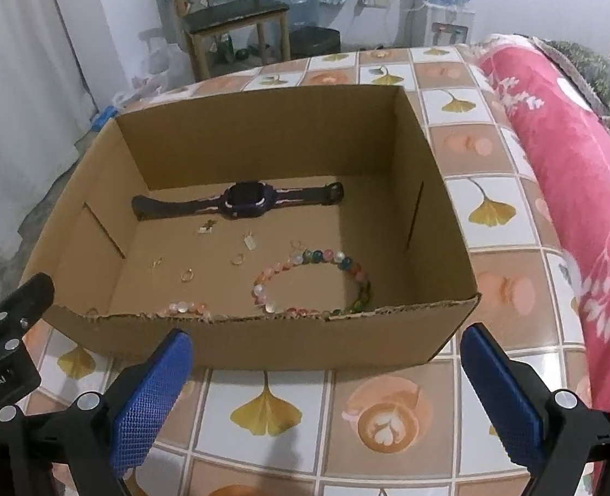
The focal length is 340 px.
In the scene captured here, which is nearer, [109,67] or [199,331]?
[199,331]

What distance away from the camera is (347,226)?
0.319 m

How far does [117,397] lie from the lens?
7.2cm

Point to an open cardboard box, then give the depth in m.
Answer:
(273, 346), 0.192 m

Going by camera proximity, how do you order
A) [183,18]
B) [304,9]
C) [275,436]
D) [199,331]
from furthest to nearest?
[304,9], [183,18], [275,436], [199,331]

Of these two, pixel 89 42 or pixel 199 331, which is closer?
pixel 199 331

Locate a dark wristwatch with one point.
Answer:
[240,201]

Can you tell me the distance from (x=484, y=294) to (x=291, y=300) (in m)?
0.164

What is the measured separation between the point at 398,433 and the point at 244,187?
10.63 inches

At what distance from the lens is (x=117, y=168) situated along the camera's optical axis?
30.8cm

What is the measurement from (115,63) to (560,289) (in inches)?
70.41

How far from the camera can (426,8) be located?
1237 millimetres

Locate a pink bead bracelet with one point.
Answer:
[189,309]

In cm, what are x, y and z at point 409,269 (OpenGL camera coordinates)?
(9.1, -1.9, -28.4)

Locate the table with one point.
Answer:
[383,424]

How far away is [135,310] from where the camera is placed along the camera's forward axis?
0.285 m

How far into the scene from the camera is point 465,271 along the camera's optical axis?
0.529 feet

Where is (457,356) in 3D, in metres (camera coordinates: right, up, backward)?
(0.118, -0.085, -0.234)

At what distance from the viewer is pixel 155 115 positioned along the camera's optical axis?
299mm

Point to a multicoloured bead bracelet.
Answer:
(311,281)

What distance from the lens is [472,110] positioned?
0.391m

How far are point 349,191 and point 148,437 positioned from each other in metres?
0.306

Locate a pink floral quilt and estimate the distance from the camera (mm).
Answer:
(602,215), 263 mm
